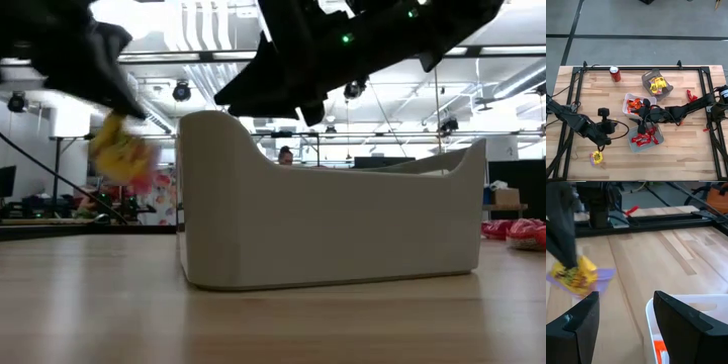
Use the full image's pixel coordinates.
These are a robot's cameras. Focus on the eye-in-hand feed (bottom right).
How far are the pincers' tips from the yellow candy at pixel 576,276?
9.5 centimeters from the fingertips.
